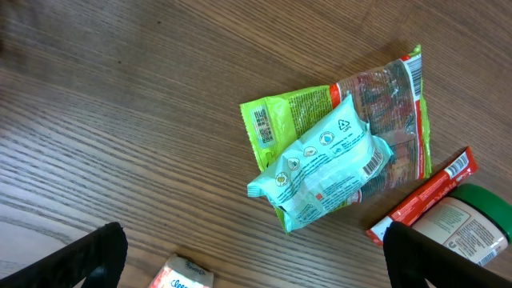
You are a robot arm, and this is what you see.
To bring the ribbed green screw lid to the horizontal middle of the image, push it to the left.
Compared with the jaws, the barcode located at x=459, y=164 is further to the right in the image.
